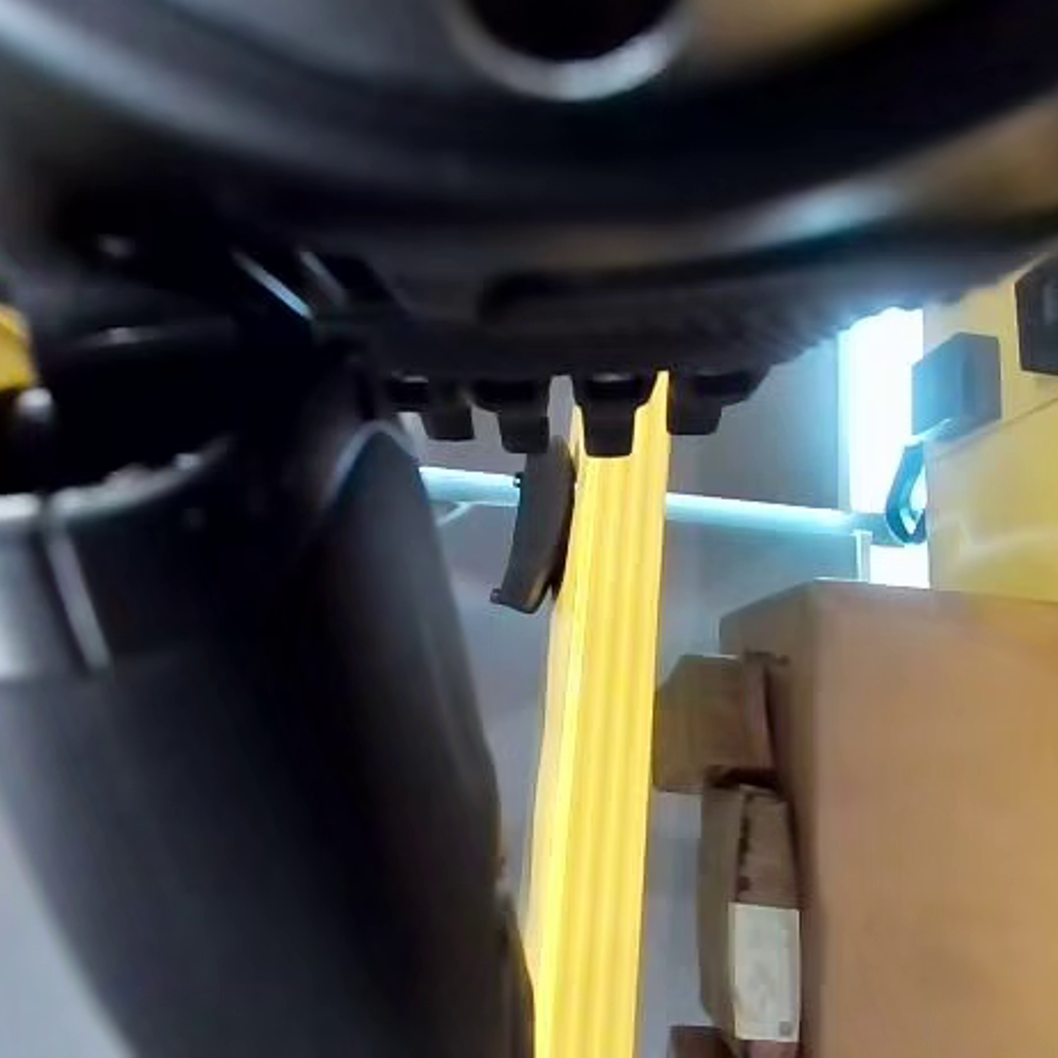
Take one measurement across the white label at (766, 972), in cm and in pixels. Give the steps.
Actual span ~ 5.2 cm
Edges: (731, 972), (798, 972)
Span in the image = 798 - 731 = 67 px
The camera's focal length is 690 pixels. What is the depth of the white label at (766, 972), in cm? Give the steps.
Distance from the camera = focal length * actual span / span in the image = 690 * 5.2 / 67 = 53.6 cm
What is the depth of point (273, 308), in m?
0.057
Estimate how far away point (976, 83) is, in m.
0.042
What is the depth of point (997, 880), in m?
0.559
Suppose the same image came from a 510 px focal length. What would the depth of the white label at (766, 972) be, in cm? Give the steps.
Distance from the camera = focal length * actual span / span in the image = 510 * 5.2 / 67 = 39.6 cm
